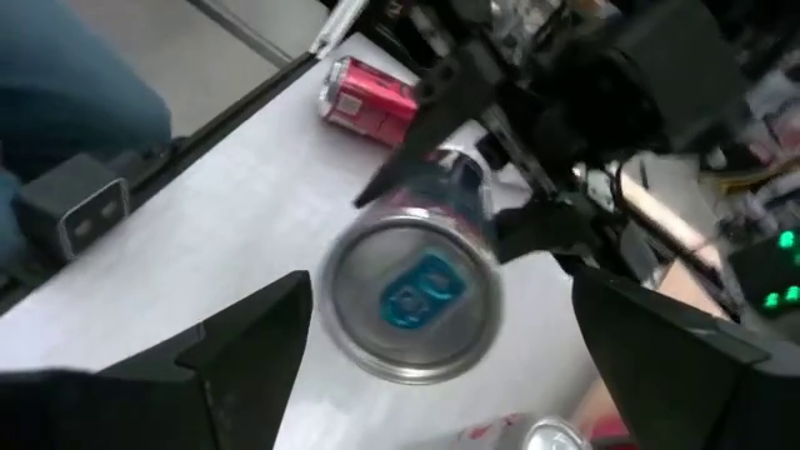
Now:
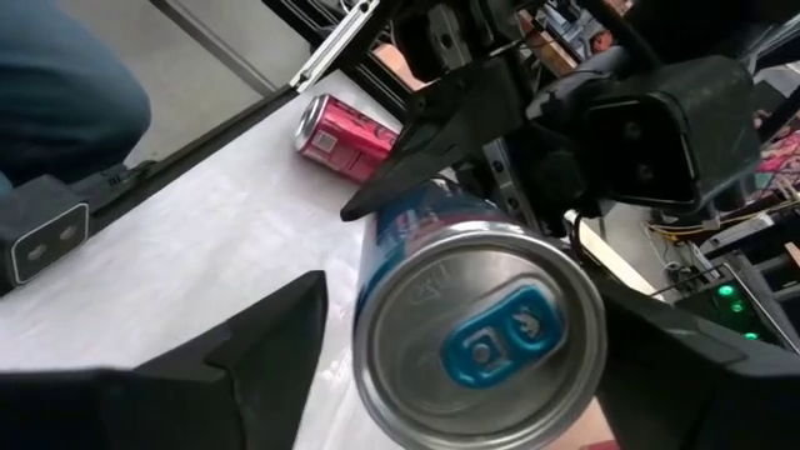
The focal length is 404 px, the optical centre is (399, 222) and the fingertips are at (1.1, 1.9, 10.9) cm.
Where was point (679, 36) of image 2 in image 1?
out of view
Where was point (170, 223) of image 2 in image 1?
[204, 197]
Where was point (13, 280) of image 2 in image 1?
[67, 254]
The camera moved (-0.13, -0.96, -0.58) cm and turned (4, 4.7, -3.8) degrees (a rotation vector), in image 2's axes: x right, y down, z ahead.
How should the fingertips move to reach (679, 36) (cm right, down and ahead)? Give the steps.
In image 1: out of view, so can't triangulate
Depth ≈ 18.4 cm
Right of the camera ≈ 12.9 cm
Down from the camera ≈ -8.6 cm
From the fingertips = (right, down, depth) − fingertips = (12.9, -8.6, 18.4) − (1.1, 1.9, 10.9) = (11.8, -10.5, 7.5) cm
Would closing now pinch that exact spot? no
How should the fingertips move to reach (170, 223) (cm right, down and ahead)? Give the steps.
In image 1: (204, 197)
Lens distortion: small
With the camera's turn undone = (204, 197) rotated by (-4, -4.7, 3.8) degrees = (163, 210)
Disparity in y = 210 − 223 = -13 px
Pixels from centre = 210 − 222 = -12 px
Depth = (focal length × move down − pixels from centre × move ahead) / disparity = (404 × (-0.96) − (-12) × (-0.58)) / (-13) = (-387.84 − 6.96) / (-13) = -394.8 / (-13) = 30.4 cm
Right of the camera = (x − centre x) × depth / focal length = (170 − 399) × 30.4 / 404 = -17.2 cm
Down from the camera = (y − centre y) × depth / focal length = (223 − 222) × 30.4 / 404 = 0.1 cm
From the fingertips = (right, down, depth) − fingertips = (-17.2, 0.1, 30.4) − (1.1, 1.9, 10.9) = (-18.3, -1.8, 19.5) cm
Would closing now pinch that exact spot? no
